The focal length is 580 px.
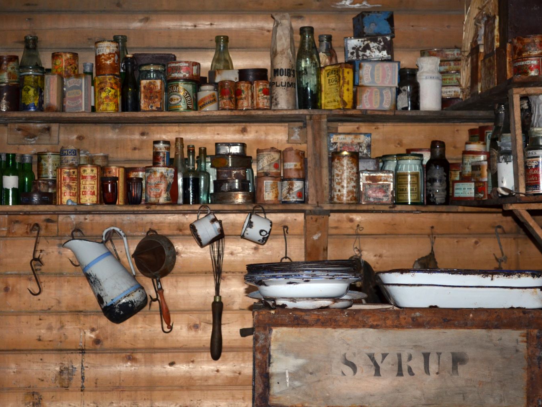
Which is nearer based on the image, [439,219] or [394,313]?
[394,313]

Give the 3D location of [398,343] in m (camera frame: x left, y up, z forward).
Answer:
(-0.29, -0.32, 1.33)

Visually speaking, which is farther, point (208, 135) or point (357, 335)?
point (208, 135)

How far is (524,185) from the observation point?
5.21ft

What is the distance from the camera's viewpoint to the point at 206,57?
210cm

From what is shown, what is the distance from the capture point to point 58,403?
2.03m

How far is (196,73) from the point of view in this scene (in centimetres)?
190

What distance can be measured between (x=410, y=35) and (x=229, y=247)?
3.36 feet

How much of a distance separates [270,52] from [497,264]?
1122 millimetres

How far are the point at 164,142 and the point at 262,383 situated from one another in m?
0.92

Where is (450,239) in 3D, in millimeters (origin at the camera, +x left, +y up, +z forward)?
(-657, -133, 2121)

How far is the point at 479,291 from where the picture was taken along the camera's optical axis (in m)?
1.34

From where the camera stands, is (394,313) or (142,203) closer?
(394,313)

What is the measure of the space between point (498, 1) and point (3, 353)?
204 cm

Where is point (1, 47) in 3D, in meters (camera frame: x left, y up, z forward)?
(0.98, 0.57, 2.07)

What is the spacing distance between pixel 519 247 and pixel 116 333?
4.91 ft

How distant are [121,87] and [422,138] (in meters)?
1.09

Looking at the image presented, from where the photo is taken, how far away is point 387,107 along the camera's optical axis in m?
1.92

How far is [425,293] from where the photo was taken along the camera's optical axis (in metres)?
1.35

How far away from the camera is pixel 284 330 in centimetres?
132

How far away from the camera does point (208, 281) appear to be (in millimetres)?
2072
